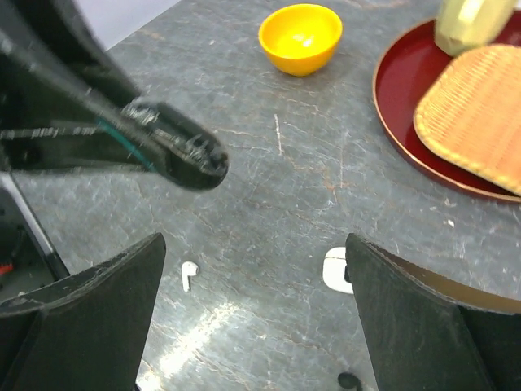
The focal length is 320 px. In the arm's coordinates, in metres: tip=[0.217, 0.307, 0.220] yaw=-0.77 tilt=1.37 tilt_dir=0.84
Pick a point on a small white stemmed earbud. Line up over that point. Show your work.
Small white stemmed earbud: at (189, 268)
Going straight down, the gripper lands at: (288, 310)
Offset right in the picture ≈ -0.107 m
Offset up in the picture ≈ 0.045 m
Picture right, in the arm's axes = (cos(yaw), sin(yaw)) = (cos(-0.77), sin(-0.77)) = (0.718, -0.696)
Picture up, in the arm's axes = (-sin(yaw), cos(yaw)) = (0.696, 0.718)
Move = offset right × picture right + offset up × picture up = -0.107 × (0.718, -0.696) + 0.045 × (0.696, 0.718) = (-0.046, 0.107) m
Target = tip + move = (0.217, 0.307) + (-0.046, 0.107) = (0.171, 0.414) m
Length of the move = √((-0.046)² + 0.107²) = 0.116 m
Lined up to begin with (within 0.02 m)? 0.116 ≥ 0.02, so no
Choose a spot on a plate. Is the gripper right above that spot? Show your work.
Plate: at (413, 63)
Going straight down, the gripper lands at: (288, 310)
Offset right in the picture ≈ 0.192 m
Offset up in the picture ≈ 0.323 m
Picture right, in the arm's axes = (cos(yaw), sin(yaw)) = (cos(-0.77), sin(-0.77)) = (0.718, -0.696)
Picture up, in the arm's axes = (-sin(yaw), cos(yaw)) = (0.696, 0.718)
Move = offset right × picture right + offset up × picture up = 0.192 × (0.718, -0.696) + 0.323 × (0.696, 0.718) = (0.363, 0.098) m
Target = tip + move = (0.217, 0.307) + (0.363, 0.098) = (0.580, 0.405) m
Length of the move = √(0.363² + 0.098²) = 0.376 m
Lined up (within 0.02 m)? 0.376 ≥ 0.02, so no
